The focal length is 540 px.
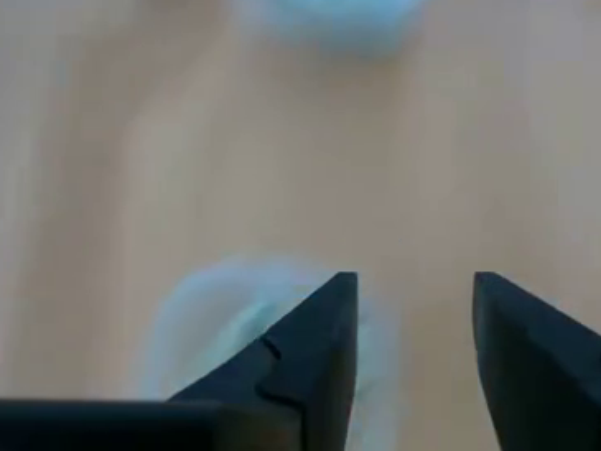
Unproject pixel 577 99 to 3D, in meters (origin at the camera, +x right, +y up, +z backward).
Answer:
(0.124, 0.057, -0.227)

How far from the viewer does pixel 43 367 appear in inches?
9.84

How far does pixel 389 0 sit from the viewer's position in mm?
253

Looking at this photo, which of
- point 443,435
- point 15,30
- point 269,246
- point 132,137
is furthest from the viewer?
point 15,30

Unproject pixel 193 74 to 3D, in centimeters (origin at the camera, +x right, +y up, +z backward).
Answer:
(-5.2, 7.4, -26.6)

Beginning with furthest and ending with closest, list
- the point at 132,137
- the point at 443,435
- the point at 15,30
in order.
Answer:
the point at 15,30 → the point at 132,137 → the point at 443,435

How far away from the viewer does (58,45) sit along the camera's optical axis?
0.284 m

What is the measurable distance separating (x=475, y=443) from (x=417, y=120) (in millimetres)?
139

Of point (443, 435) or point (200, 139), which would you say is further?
point (200, 139)

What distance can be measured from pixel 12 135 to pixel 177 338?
13.5cm

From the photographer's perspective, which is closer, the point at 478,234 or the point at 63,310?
the point at 478,234

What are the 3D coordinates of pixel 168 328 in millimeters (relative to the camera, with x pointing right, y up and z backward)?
(-57, -45, -242)

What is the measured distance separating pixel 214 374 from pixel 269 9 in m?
0.235

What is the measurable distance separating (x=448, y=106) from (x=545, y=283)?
0.089 m

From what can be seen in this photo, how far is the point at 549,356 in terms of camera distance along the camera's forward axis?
0.069 m

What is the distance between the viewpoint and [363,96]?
247mm

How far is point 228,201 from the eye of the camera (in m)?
0.249

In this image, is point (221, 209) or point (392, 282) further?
point (221, 209)

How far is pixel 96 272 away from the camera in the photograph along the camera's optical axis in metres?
0.254

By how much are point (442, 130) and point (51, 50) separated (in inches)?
8.02

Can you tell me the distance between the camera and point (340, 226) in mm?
237

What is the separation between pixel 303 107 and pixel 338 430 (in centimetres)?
18.3

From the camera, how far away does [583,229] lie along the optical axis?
216mm
